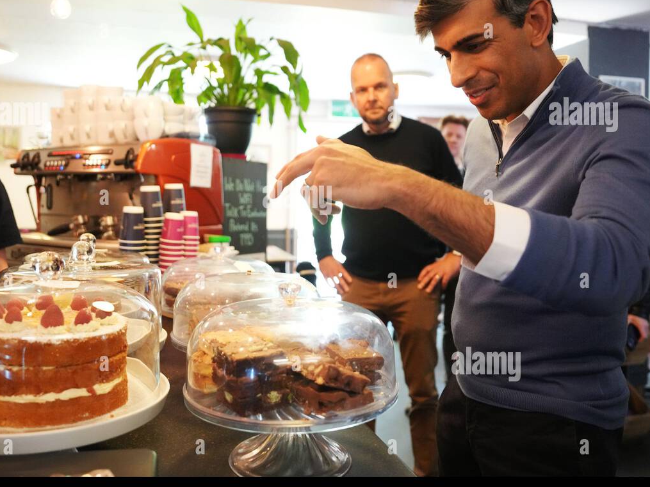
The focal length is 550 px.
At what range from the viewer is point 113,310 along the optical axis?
3.89 ft

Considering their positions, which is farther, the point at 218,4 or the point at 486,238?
the point at 218,4

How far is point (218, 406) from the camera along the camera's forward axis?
40.4 inches

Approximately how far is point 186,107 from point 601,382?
2.58 meters

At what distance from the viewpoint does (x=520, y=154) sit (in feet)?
4.37

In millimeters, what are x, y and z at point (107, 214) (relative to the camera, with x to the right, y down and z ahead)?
(-1251, -169, 3073)

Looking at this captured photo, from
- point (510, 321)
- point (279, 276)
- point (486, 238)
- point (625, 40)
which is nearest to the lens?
point (486, 238)

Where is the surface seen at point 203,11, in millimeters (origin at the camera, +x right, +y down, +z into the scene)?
(-1199, -2296, 5291)

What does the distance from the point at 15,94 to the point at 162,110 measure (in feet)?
26.4

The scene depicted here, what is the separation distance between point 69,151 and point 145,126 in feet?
1.69

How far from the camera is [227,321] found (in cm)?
123

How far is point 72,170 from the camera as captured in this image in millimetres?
2962

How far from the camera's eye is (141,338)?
47.3 inches

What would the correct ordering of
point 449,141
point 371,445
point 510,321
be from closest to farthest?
point 371,445, point 510,321, point 449,141

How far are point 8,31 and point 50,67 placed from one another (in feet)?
7.00

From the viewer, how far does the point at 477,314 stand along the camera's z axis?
1366 millimetres

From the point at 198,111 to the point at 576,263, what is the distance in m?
2.78

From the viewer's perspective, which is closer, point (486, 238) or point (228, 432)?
point (486, 238)

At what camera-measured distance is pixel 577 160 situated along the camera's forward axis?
1.14 m

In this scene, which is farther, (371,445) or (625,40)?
(625,40)

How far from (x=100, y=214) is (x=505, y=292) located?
2542mm

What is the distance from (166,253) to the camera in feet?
8.04

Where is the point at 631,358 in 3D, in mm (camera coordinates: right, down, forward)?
(2202, 827, 4076)
